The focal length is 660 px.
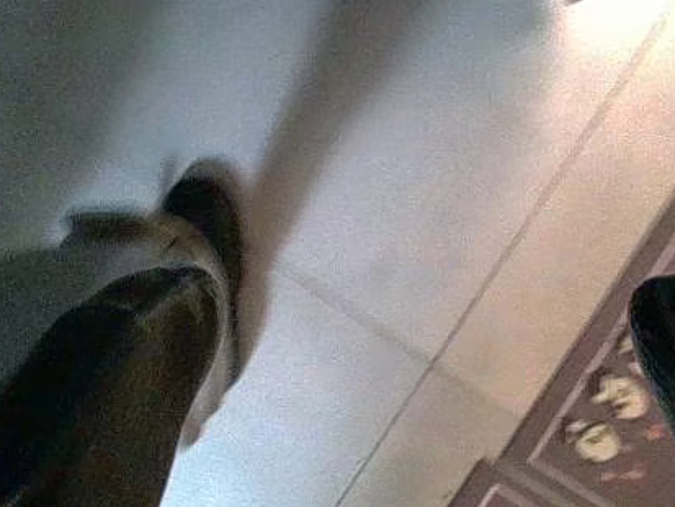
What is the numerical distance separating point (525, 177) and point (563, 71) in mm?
103

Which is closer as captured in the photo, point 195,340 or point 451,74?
point 195,340

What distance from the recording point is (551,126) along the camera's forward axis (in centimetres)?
60.4

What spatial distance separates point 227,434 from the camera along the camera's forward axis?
2.099 ft

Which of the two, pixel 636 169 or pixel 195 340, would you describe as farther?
pixel 636 169

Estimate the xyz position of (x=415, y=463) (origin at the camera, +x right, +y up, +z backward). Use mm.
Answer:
(76, -203, -649)

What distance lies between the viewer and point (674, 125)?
60.8cm

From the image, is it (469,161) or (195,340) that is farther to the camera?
(469,161)

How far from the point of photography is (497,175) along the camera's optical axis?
609mm

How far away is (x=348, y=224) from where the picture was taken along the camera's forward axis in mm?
611

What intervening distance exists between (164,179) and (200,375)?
520 millimetres

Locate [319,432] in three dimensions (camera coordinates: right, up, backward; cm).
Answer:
(-1.7, -17.0, -64.1)

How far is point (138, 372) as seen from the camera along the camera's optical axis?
76 mm

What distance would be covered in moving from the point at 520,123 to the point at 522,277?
14.4cm

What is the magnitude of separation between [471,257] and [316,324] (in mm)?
158

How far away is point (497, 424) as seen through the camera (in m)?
0.644

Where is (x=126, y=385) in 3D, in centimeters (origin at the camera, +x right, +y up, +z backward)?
(-2.3, -1.4, -7.3)

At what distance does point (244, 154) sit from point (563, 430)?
40.3cm

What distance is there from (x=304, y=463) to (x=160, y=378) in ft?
1.940

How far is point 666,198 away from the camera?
2.027 feet

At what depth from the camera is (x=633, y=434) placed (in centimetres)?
64.5
